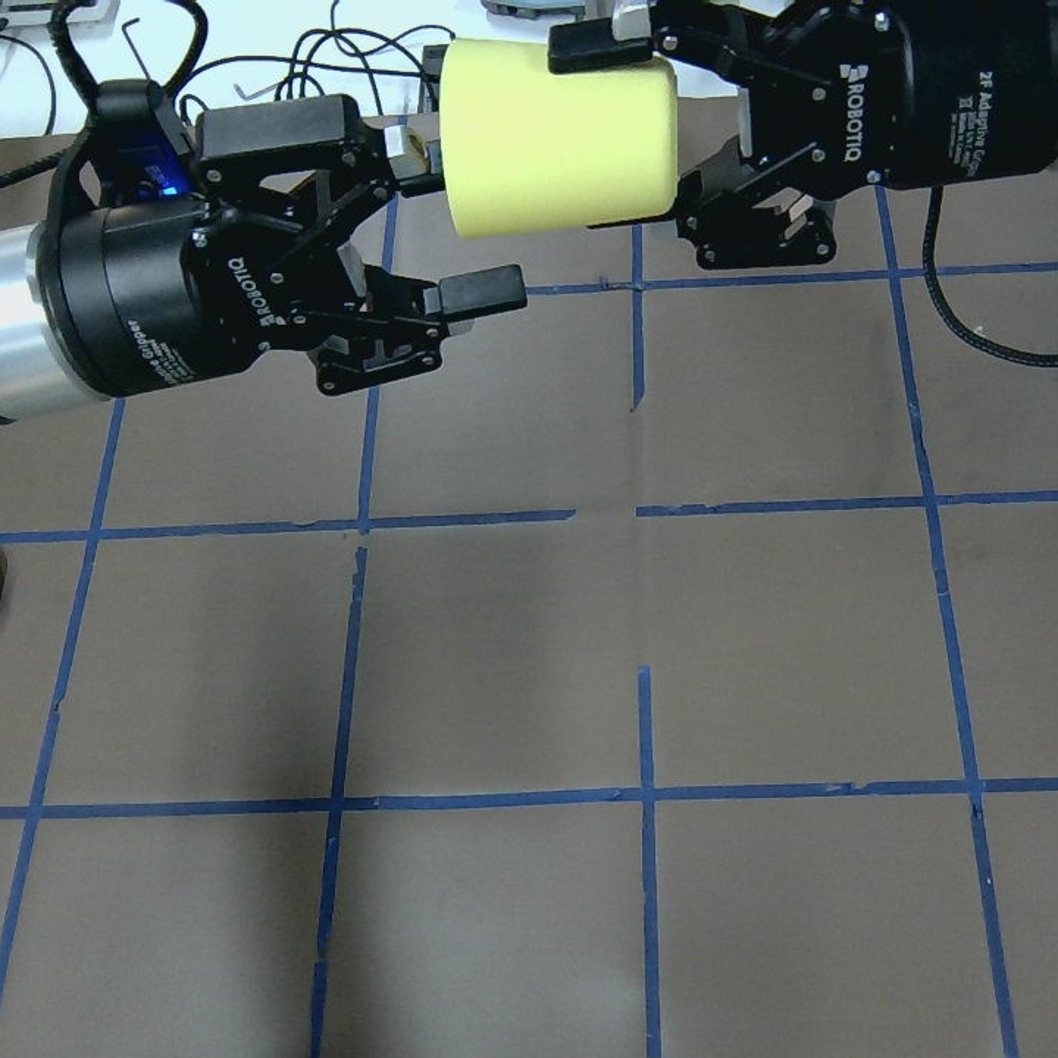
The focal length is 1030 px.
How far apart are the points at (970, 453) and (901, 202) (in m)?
0.279
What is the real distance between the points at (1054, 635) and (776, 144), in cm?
56.2
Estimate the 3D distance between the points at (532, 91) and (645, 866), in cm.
57.3
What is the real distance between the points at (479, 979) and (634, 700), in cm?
23.2
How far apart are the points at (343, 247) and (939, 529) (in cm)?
60.0
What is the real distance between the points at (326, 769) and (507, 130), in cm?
58.3
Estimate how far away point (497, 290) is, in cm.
45.9
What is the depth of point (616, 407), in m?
0.931
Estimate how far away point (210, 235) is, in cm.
39.6
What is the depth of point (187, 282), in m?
0.394
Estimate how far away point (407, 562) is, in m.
0.875
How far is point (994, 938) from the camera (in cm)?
73.2
